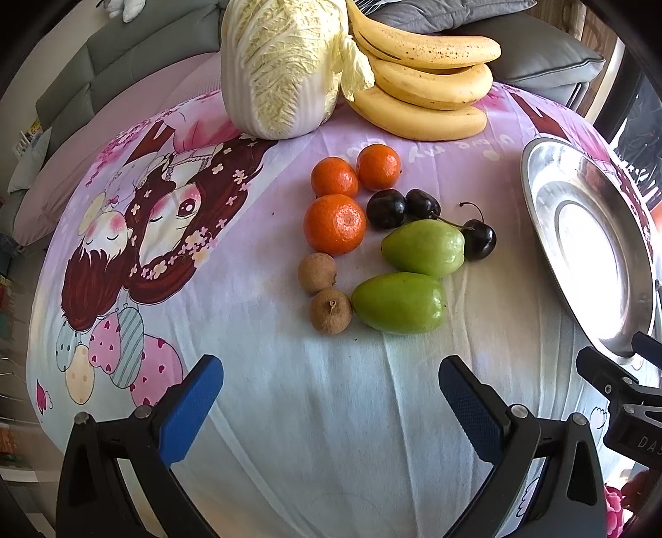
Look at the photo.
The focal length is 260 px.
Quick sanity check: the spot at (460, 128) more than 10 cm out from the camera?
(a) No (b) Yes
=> (b) Yes
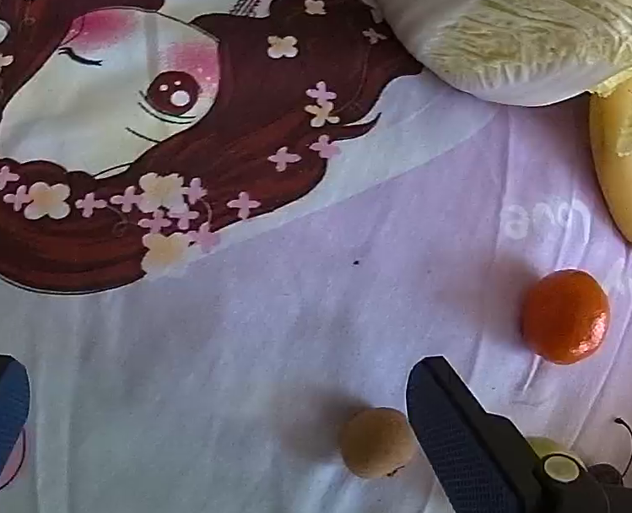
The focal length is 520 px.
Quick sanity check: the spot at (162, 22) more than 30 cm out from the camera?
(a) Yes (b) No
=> (b) No
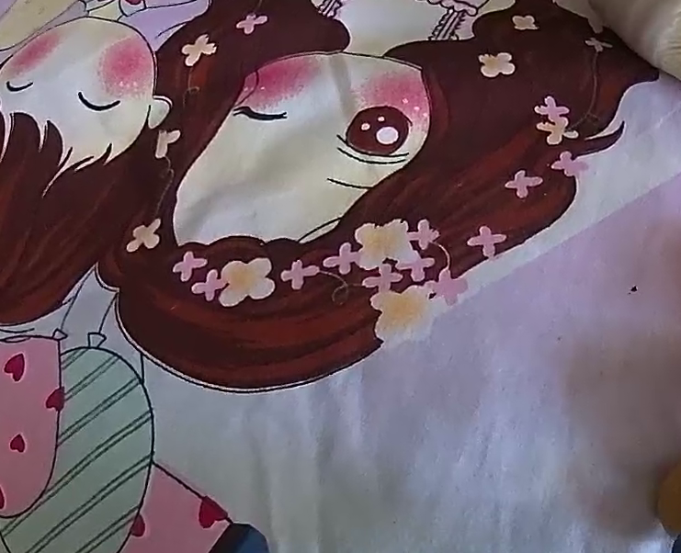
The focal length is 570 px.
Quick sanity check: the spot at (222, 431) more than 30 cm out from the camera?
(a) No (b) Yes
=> (a) No
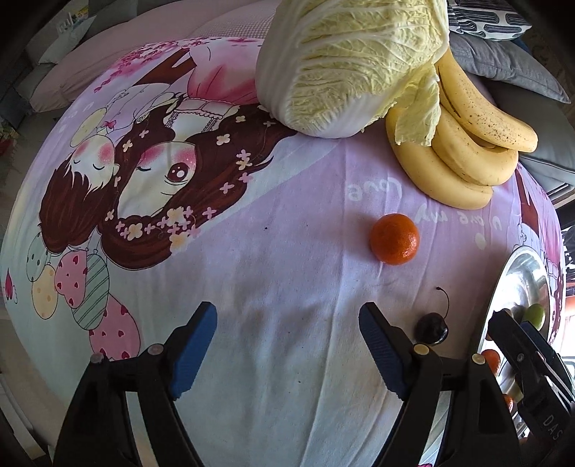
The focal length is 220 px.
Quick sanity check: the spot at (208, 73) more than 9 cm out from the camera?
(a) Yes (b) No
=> (a) Yes
